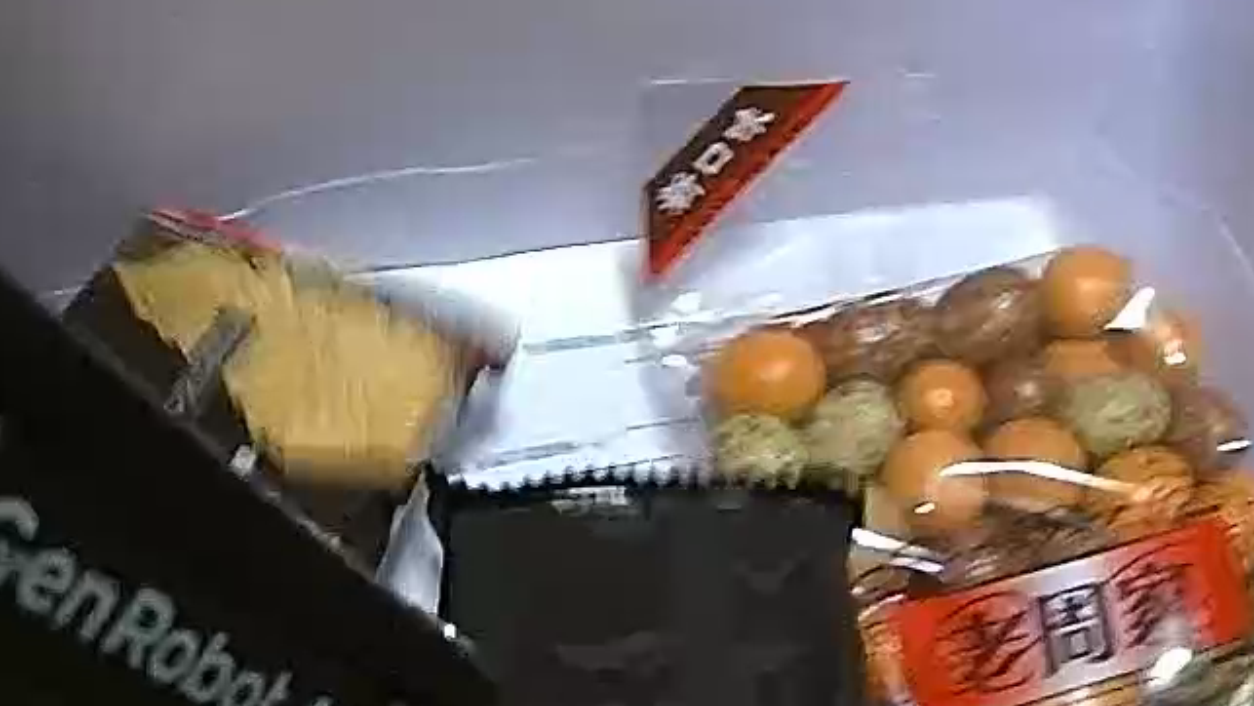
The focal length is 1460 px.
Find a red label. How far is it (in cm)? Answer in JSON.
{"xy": [1071, 627], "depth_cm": 21.4}
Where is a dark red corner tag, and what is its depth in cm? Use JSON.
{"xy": [745, 160], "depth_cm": 23.9}
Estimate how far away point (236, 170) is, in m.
0.218
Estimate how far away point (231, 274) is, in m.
0.193
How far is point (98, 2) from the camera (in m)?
0.178
